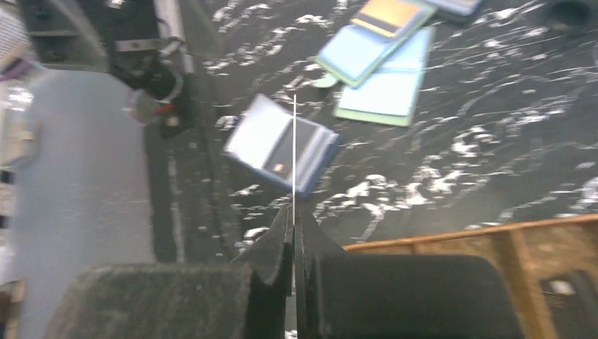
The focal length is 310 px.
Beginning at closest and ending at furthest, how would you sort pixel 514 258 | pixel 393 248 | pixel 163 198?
pixel 514 258 < pixel 393 248 < pixel 163 198

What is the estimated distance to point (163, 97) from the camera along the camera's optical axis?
55.2 cm

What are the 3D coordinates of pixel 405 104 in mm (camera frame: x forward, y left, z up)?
(402, -139, 89)

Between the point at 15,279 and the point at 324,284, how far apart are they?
0.793 m

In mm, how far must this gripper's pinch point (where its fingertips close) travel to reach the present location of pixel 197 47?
209

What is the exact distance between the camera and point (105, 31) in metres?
0.261

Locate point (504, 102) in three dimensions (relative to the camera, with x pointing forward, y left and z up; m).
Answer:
(0.367, -0.248, 0.085)

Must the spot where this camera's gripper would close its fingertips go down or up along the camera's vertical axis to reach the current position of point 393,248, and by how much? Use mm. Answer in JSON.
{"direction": "down", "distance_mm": 68}

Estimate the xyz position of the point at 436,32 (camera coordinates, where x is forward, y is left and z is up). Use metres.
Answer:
(0.429, -0.194, 0.199)

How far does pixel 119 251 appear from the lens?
20.02 inches

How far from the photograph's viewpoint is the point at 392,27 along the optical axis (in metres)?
0.426

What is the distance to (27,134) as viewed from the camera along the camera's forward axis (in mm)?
708

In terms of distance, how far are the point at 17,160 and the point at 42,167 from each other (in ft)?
0.265

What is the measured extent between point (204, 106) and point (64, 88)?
45.8 centimetres

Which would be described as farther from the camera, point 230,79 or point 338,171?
point 230,79

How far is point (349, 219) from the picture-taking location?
38.8cm

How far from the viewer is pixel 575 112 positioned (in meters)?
0.337

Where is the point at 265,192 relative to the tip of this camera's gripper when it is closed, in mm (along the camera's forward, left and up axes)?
(296, 42, -11)

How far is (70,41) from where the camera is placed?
8.46 inches

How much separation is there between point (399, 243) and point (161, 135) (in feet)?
1.512

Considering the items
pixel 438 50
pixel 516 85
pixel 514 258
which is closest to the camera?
pixel 514 258

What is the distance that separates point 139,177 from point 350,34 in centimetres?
43.6

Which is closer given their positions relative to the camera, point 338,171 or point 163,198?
point 338,171

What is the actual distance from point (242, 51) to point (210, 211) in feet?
0.976

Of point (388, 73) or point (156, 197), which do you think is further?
point (156, 197)

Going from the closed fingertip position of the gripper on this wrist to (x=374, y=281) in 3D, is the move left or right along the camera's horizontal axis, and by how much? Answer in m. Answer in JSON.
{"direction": "right", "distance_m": 0.016}

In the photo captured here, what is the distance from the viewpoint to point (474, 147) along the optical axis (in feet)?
1.189
